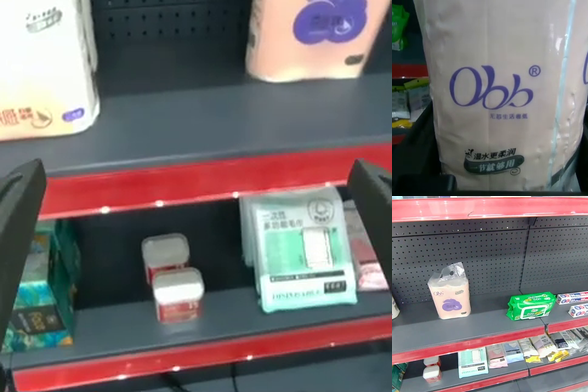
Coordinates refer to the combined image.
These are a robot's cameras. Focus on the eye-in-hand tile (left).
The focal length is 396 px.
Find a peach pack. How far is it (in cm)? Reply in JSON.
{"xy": [324, 18], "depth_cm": 45.0}
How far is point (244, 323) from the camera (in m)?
0.711
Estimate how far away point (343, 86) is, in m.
0.493
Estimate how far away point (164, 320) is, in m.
0.718
